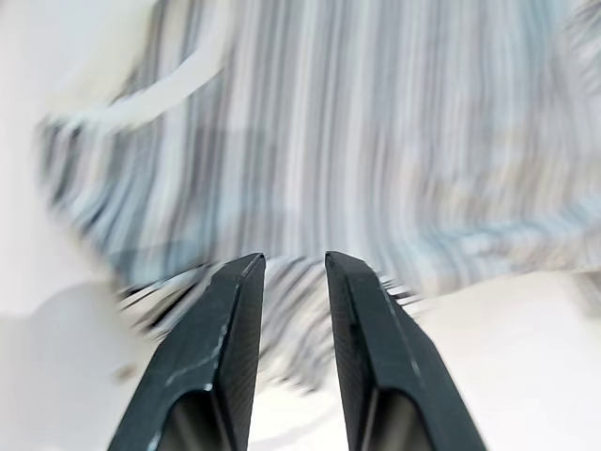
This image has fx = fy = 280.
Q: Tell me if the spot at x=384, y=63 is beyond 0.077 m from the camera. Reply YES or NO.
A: YES
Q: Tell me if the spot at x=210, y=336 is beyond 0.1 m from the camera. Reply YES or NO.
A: NO
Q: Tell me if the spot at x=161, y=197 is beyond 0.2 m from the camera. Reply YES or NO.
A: NO
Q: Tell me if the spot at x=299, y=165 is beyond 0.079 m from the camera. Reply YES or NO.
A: YES
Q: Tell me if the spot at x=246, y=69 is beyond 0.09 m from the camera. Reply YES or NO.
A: YES
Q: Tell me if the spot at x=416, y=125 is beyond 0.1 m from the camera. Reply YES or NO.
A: YES
